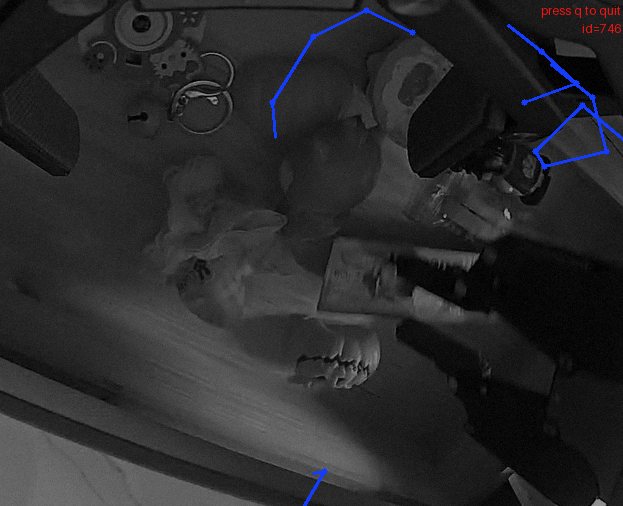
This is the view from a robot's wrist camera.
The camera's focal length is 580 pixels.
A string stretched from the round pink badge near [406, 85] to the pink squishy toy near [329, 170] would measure 5.5 centimeters.
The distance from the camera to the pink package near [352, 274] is 31.0 centimeters.
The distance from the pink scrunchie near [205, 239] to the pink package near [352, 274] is 8.6 centimeters.
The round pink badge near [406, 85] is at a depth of 25.8 centimeters.
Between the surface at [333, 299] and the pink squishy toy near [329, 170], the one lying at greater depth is the surface at [333, 299].
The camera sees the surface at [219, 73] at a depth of 26.4 centimeters.
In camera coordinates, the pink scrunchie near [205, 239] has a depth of 26.7 centimeters.
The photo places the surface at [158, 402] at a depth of 27.3 centimeters.
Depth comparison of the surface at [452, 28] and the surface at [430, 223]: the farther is the surface at [430, 223].
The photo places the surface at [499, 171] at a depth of 31.2 centimeters.
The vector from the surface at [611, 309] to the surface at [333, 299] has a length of 15.2 centimeters.
